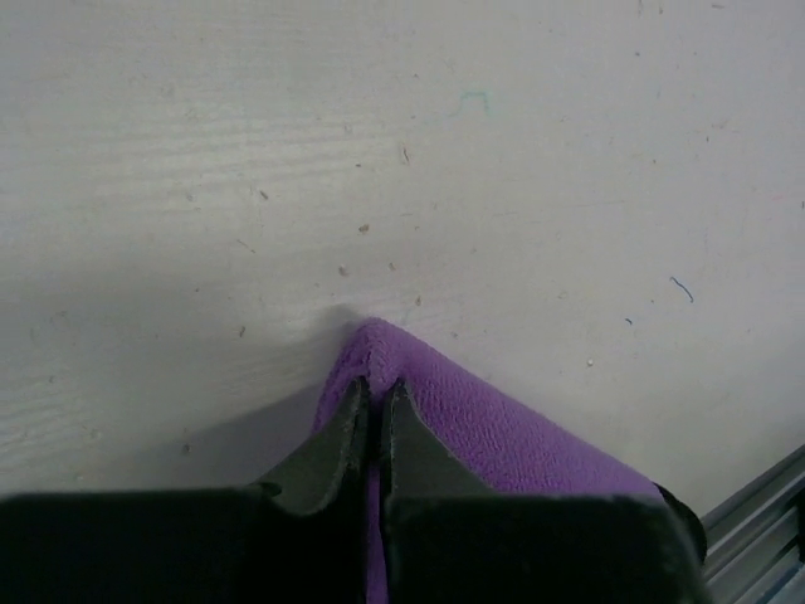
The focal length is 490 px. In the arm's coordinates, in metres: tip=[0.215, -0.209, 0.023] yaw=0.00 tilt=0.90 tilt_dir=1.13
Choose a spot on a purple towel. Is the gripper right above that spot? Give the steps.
Purple towel: at (503, 429)
Going straight down, the gripper lands at: (361, 377)
Error right in the image ≈ 0.042 m
Error up in the image ≈ -0.017 m
Image right, in the arm's axes = (cos(yaw), sin(yaw)) = (cos(0.00), sin(0.00)) = (1.000, 0.000)
Image up, in the arm's axes = (-sin(yaw), cos(yaw)) = (0.000, 1.000)
Move = error right · image right + error up · image up = 0.042 · (1.000, 0.000) + (-0.017) · (0.000, 1.000) = (0.042, -0.017) m
New position = tip + move = (0.215, -0.209) + (0.042, -0.017) = (0.257, -0.226) m
Length of the move = √(0.042² + (-0.017)²) = 0.045 m
Lined up (within 0.02 m)? 0.045 ≥ 0.02, so no
